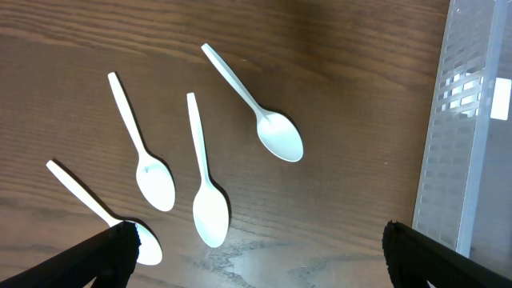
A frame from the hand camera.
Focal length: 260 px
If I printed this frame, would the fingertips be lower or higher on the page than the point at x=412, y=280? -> Higher.
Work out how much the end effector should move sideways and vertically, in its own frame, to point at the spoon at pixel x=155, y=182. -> 11.2 centimeters left and 9.1 centimeters down.
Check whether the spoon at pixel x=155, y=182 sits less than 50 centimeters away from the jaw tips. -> Yes.
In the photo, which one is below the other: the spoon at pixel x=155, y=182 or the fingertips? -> The fingertips.
